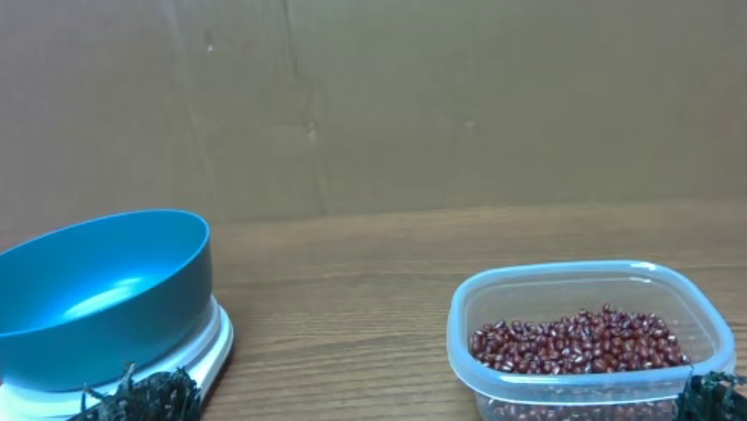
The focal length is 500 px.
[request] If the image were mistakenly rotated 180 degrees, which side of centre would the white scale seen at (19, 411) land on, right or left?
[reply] right
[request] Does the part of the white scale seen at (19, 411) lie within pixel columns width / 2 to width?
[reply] no
